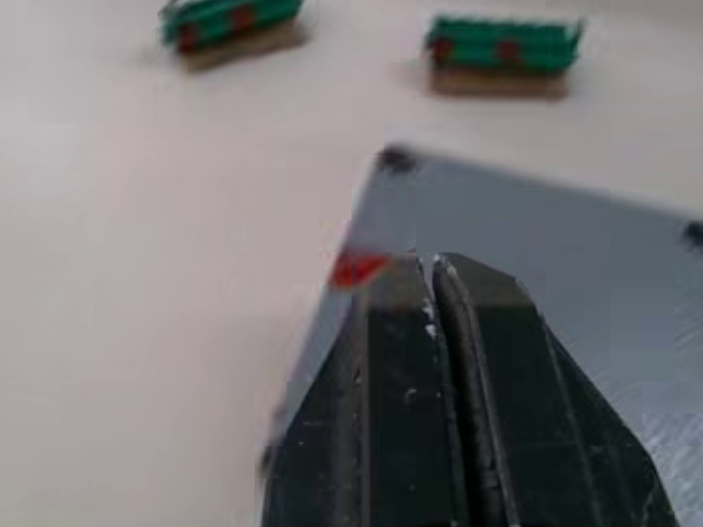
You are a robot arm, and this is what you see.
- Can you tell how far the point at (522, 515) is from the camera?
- The point at (522, 515) sits about 5.9 cm away.
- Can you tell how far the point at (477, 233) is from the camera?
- The point at (477, 233) sits about 14.7 cm away.
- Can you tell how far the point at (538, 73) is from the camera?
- The point at (538, 73) sits about 24.0 cm away.
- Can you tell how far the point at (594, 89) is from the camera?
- The point at (594, 89) sits about 24.1 cm away.
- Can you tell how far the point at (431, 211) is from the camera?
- The point at (431, 211) sits about 14.9 cm away.
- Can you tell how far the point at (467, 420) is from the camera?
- The point at (467, 420) sits about 6.7 cm away.
